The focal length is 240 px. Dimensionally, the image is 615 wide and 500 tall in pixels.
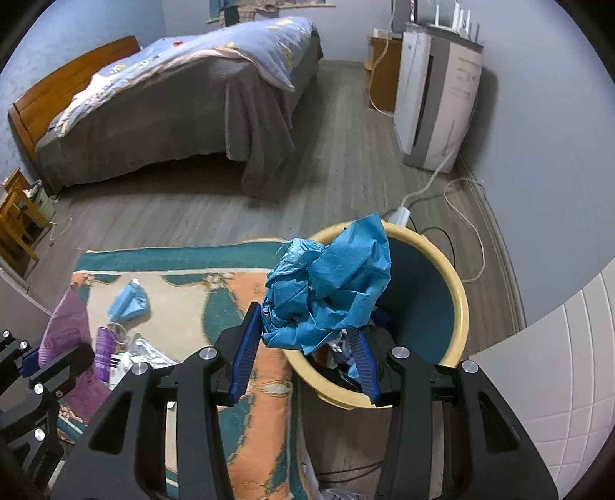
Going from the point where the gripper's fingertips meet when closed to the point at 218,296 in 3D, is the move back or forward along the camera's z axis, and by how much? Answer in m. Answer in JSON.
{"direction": "forward", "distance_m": 0.178}

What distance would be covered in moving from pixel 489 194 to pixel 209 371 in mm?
894

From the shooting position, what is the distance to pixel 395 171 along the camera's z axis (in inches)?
32.64

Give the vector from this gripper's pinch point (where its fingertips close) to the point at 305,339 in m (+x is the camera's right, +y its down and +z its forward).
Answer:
(-0.001, 0.001, -0.034)

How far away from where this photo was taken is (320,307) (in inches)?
3.80

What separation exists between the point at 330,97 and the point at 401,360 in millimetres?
1691

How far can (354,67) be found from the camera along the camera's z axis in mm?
2120

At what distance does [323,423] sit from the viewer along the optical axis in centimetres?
38.4

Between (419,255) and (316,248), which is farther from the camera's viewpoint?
(419,255)

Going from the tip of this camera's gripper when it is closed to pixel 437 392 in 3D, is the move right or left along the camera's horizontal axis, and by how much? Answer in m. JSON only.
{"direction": "right", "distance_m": 0.043}

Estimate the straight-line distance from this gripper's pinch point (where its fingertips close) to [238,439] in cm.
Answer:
20.2

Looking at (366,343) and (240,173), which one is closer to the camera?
(366,343)

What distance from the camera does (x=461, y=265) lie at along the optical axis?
0.576 meters

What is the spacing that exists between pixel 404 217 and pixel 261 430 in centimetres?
58.2

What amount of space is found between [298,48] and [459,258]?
1.086 m

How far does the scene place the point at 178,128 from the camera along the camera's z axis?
0.633 m

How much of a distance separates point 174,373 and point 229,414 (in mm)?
211

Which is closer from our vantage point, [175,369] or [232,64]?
[175,369]

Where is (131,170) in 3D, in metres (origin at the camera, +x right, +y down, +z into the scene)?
(-0.785, -0.366, 0.813)

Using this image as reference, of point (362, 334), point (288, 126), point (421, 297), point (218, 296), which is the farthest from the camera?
point (288, 126)

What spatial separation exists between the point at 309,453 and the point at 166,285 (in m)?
0.418

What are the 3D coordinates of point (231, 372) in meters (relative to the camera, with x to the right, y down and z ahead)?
(-0.024, 0.040, 0.068)

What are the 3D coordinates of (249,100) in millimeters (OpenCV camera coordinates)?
(-154, -419, 548)

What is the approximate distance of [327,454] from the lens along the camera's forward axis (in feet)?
1.124

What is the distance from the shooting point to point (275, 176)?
0.827 m

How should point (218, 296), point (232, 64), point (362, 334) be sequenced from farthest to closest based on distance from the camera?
point (232, 64) > point (218, 296) > point (362, 334)

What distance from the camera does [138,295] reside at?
0.954ft
